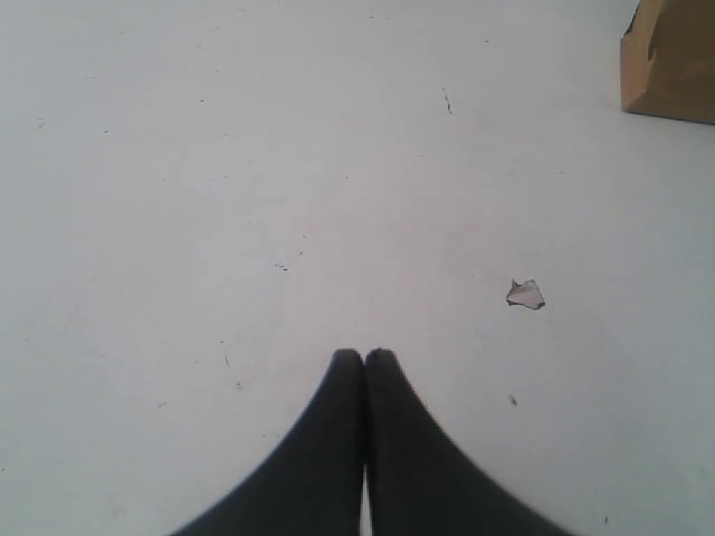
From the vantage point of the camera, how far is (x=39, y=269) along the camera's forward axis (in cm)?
32.5

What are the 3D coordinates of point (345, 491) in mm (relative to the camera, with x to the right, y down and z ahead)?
(-1, 31, 68)

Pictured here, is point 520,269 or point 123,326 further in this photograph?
point 520,269

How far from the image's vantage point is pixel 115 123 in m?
0.45

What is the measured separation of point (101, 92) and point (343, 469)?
49.3 centimetres

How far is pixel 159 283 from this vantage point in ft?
1.04

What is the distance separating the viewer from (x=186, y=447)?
0.24m

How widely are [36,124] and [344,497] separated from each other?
470 mm

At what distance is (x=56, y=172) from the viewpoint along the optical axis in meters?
0.40

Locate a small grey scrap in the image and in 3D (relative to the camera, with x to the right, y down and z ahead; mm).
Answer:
(525, 293), at (97, 28, 314)

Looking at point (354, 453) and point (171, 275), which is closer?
point (354, 453)

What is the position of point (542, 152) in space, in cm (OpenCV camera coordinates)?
(14.2, -6.9, 42.0)

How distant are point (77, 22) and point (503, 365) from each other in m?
0.57

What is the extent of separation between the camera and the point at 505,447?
0.24 metres

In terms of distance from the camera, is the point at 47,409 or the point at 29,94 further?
the point at 29,94

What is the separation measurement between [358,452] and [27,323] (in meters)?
0.28

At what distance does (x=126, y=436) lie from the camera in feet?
0.81

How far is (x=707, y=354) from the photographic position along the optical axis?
0.28 meters
